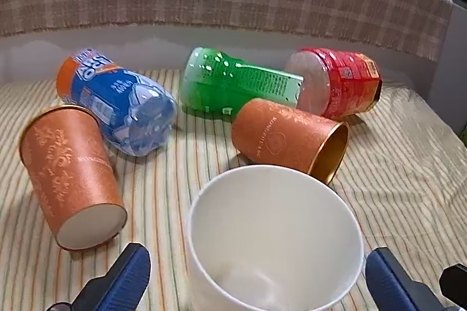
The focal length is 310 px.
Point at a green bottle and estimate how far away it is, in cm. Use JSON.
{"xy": [218, 84], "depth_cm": 29.1}
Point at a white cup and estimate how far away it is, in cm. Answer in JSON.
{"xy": [274, 242], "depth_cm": 17.3}
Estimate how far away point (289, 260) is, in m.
0.174
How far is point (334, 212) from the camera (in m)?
0.145
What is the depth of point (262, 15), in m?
0.377
